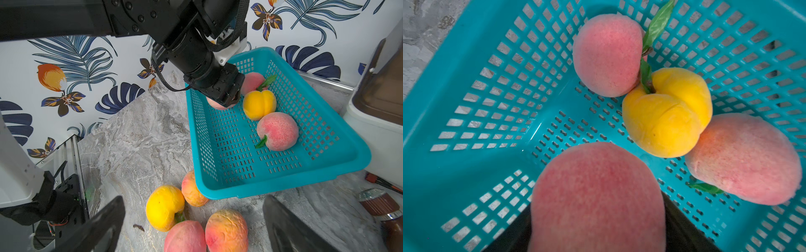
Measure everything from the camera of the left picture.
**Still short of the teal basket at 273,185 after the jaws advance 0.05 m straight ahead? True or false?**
True

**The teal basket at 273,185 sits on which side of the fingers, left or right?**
Right

